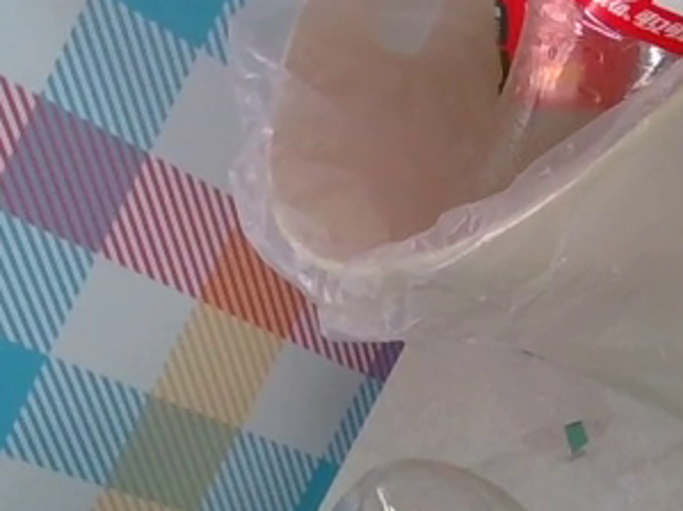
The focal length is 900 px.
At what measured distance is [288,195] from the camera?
0.287 metres

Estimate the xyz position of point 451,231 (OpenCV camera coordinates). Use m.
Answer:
(0.024, -0.005, 0.195)

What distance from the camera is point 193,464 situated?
2.484 ft

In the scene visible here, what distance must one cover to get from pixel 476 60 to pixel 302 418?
0.486 m

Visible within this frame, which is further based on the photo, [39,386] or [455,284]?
[39,386]

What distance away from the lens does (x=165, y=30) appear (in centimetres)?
68.4

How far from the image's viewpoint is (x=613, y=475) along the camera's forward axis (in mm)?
510

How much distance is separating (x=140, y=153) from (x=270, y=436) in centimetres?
26.8

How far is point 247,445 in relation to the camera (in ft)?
2.546

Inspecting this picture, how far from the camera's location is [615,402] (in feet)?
1.749

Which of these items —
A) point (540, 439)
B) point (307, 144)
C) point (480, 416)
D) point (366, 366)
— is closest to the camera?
point (307, 144)

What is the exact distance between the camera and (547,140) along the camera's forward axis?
248mm

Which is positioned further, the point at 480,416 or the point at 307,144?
the point at 480,416

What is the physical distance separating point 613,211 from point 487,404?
475 mm

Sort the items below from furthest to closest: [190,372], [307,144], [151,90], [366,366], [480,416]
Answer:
1. [366,366]
2. [190,372]
3. [151,90]
4. [480,416]
5. [307,144]

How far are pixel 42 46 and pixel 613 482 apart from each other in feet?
1.583

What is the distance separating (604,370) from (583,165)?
0.082 metres

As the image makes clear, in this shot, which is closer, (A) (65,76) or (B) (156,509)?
(A) (65,76)

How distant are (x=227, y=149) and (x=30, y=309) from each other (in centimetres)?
19.3

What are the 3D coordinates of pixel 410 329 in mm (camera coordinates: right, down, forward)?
(17, 18, 218)

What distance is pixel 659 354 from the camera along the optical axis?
217 millimetres

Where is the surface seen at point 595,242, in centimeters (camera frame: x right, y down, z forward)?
(5.1, -0.2, 18.0)

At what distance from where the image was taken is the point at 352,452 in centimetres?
74.6
